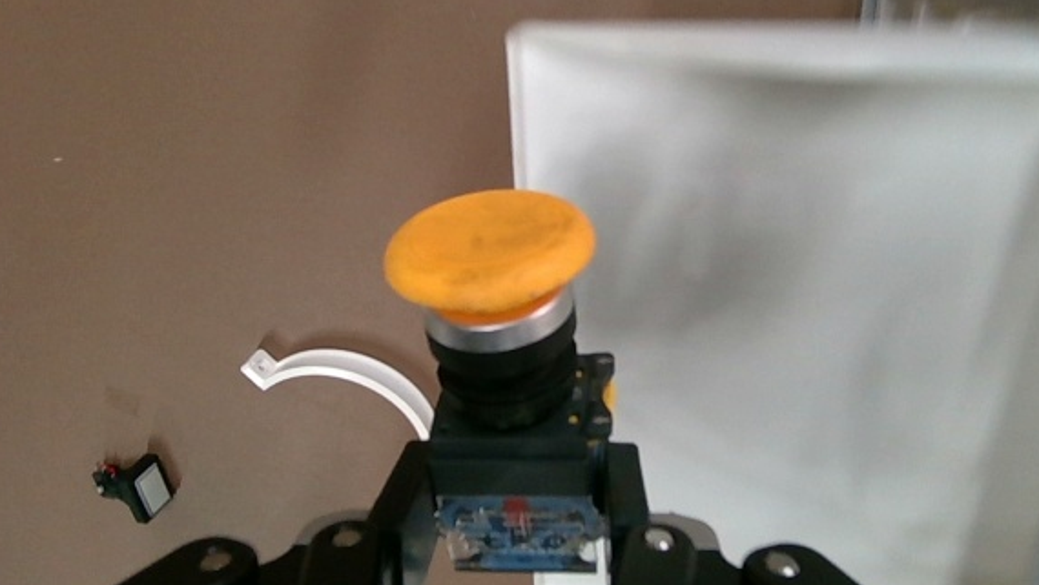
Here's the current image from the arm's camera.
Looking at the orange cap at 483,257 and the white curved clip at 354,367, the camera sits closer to the orange cap.
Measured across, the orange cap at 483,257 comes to 1.6 in.
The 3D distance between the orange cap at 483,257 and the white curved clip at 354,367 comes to 17.8 in.
